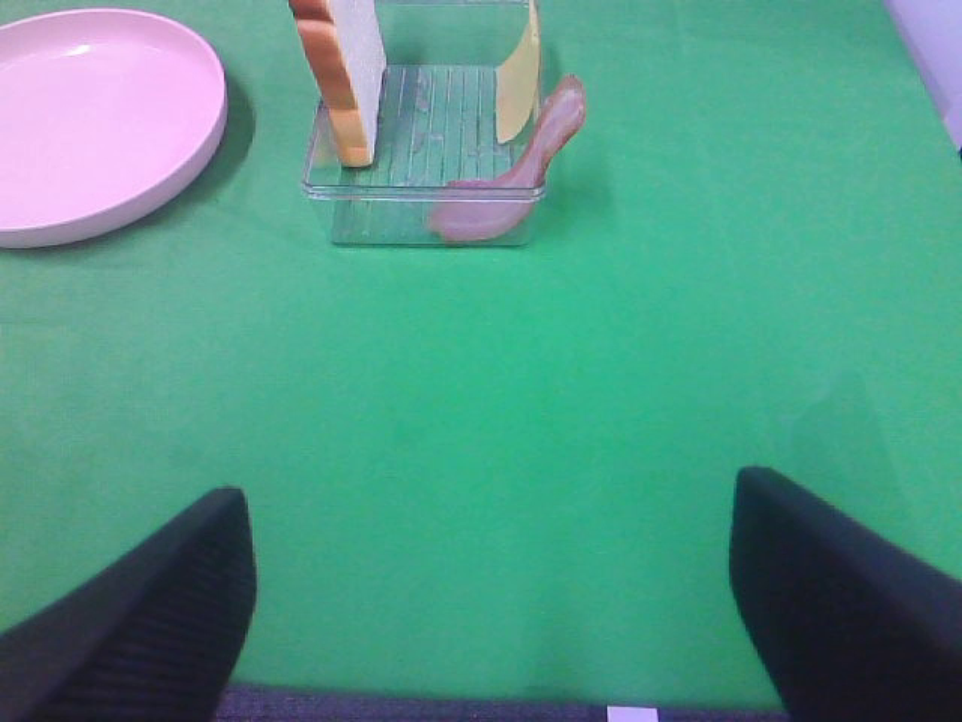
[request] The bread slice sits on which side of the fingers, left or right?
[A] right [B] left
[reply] [B]
